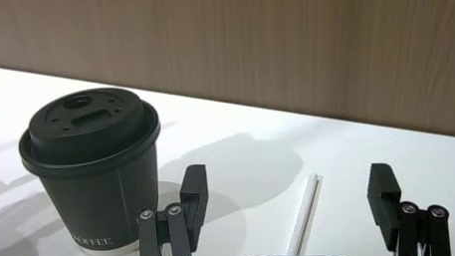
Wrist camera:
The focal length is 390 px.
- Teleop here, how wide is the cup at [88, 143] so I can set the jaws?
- That'd be about 8.1 centimeters.
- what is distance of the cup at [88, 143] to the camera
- Roughly 23.9 centimeters.
